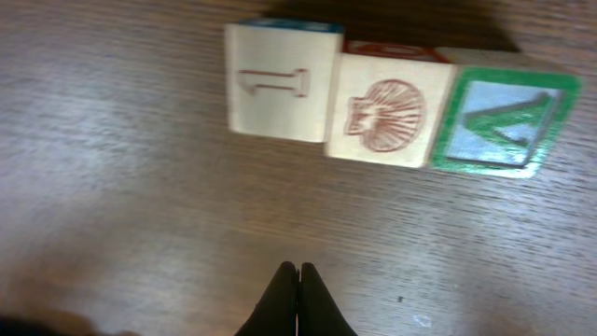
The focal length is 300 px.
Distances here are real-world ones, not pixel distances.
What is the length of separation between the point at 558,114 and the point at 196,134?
0.412 ft

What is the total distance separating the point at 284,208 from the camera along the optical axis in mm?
146

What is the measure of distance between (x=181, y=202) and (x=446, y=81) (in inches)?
5.12

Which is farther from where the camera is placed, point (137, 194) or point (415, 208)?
point (137, 194)

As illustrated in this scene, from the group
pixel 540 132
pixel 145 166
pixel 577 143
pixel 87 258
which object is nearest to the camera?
pixel 540 132

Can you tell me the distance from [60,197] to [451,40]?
204mm

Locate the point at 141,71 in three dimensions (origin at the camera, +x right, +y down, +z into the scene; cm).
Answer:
(-6.4, -3.9, 12.4)

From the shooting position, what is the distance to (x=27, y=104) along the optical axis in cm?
14.1

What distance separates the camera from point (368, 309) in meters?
0.171

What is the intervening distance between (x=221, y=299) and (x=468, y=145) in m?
0.165

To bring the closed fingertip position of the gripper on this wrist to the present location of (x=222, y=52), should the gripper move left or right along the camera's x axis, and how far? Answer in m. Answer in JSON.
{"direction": "left", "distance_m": 0.028}

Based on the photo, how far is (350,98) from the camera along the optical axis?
8.3 cm

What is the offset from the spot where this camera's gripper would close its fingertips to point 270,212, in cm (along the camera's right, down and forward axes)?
(-1.2, -1.3, 5.3)

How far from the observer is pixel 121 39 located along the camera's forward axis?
0.389ft

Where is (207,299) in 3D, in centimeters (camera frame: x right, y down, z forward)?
(-5.6, 8.3, 19.0)

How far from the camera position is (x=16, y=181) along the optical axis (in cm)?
16.7

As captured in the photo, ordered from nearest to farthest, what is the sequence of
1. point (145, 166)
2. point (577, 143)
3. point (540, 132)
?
point (540, 132)
point (577, 143)
point (145, 166)

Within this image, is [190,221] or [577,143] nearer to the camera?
[577,143]

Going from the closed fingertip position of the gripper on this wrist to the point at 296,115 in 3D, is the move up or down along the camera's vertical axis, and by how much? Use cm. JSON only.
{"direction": "up", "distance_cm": 5.0}

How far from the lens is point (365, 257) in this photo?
15.2 centimetres

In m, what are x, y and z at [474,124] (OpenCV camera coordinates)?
(0.048, -0.011, 0.082)

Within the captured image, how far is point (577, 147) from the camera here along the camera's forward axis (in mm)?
110

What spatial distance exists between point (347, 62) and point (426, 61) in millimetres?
20

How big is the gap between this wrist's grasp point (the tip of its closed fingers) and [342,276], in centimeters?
7.5

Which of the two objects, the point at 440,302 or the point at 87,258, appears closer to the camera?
the point at 440,302

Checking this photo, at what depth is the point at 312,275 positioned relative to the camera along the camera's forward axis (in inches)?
3.21

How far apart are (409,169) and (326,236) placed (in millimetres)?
53
